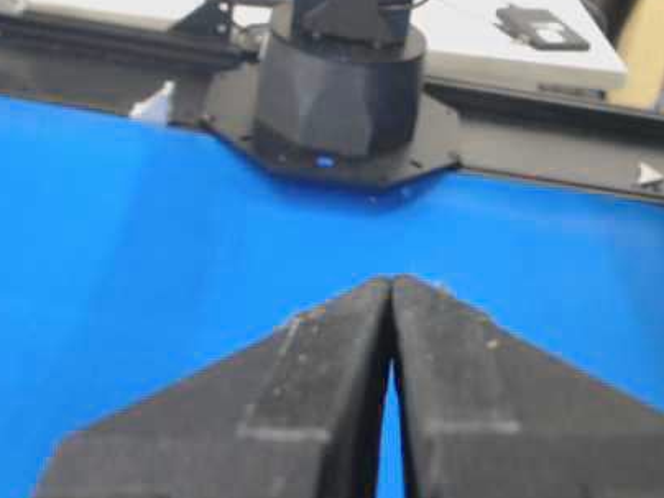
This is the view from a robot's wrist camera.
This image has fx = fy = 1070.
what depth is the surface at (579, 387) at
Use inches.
The surface at (579, 387) sits about 4.2 in away.
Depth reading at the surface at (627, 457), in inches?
The depth is 3.4 in.
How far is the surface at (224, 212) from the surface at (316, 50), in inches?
Looks like 5.1 in.
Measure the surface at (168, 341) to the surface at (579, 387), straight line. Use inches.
My estimate is 20.1 in.
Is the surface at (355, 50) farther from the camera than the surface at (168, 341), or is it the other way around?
The surface at (355, 50) is the more distant one.
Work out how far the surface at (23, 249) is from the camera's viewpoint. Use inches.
It's 25.9 in away.
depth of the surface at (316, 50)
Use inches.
Approximately 29.3 in.
